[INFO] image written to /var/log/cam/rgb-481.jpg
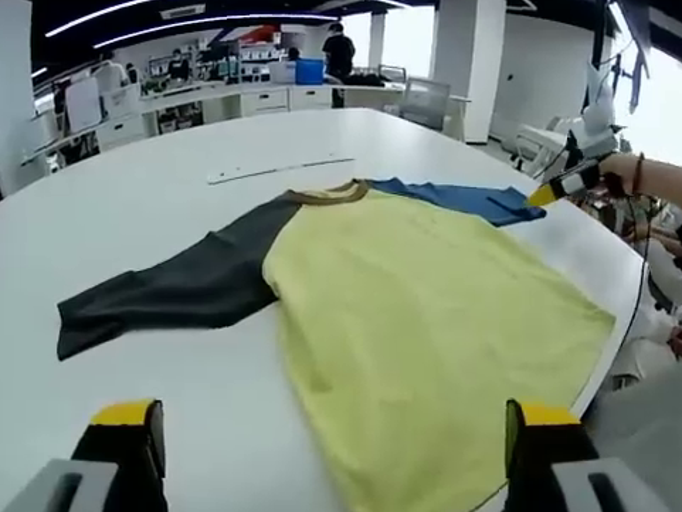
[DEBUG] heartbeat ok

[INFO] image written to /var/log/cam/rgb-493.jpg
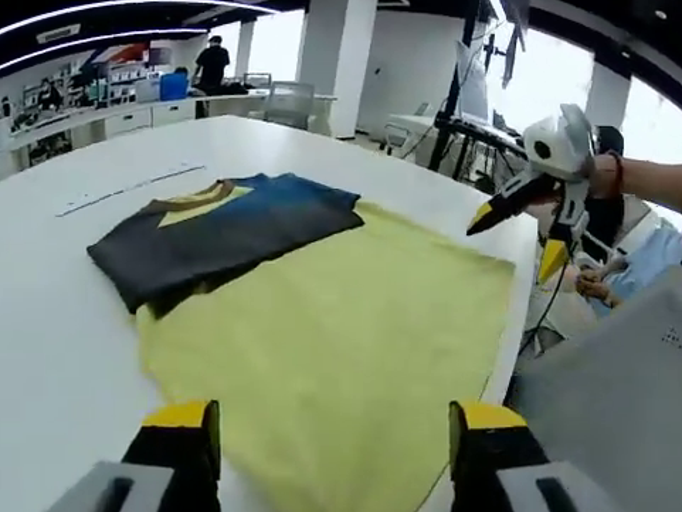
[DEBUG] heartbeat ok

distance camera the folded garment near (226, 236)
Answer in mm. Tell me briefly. 300 mm or so.
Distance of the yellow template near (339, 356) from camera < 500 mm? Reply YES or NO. YES.
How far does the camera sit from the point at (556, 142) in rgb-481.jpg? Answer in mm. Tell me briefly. Depth: 1589 mm.
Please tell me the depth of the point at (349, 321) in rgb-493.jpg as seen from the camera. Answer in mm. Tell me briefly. Somewhere near 233 mm.
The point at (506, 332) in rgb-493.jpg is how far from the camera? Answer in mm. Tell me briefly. 250 mm.
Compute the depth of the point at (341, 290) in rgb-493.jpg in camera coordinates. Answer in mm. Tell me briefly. Approximately 263 mm.
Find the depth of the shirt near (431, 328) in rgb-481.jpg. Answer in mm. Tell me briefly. Looks like 250 mm.
